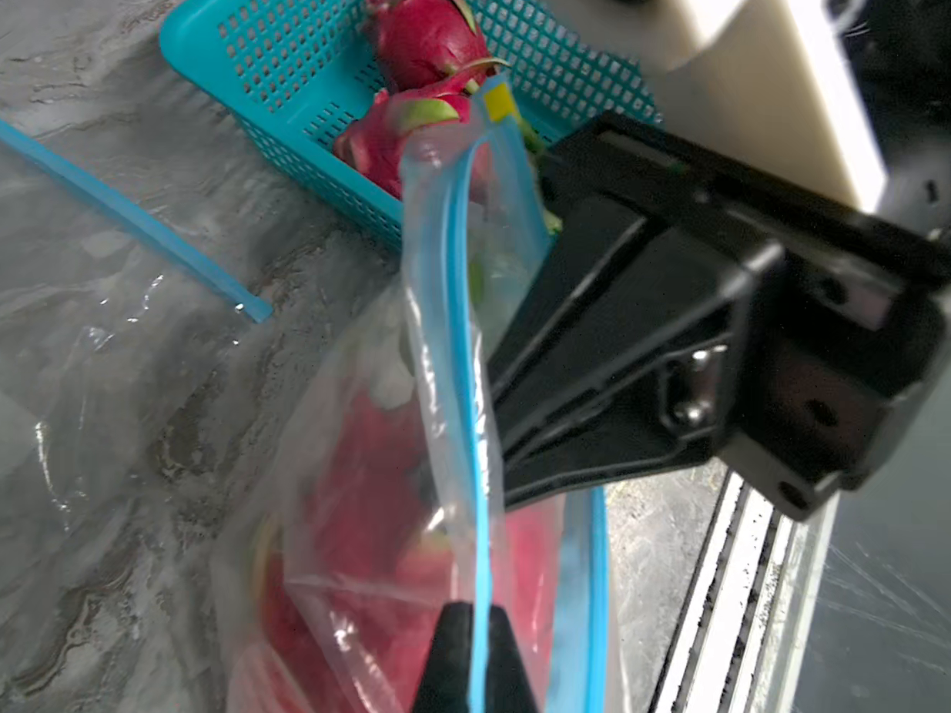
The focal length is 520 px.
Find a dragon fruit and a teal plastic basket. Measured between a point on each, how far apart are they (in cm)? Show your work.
Dragon fruit: at (424, 35), depth ≈ 39.7 cm
Teal plastic basket: at (259, 38), depth ≈ 37.9 cm
Offset across the image ≈ 11.9 cm
Depth offset = 39.7 - 37.9 = 1.8 cm
Distance = sqrt(offset across the image^2 + depth offset^2) = sqrt(11.9^2 + 1.8^2) = 12.0 cm
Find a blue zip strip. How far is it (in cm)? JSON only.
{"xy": [121, 208], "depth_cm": 38.5}
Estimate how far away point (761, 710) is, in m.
0.351
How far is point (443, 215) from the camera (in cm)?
11.6
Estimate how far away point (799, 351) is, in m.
0.111
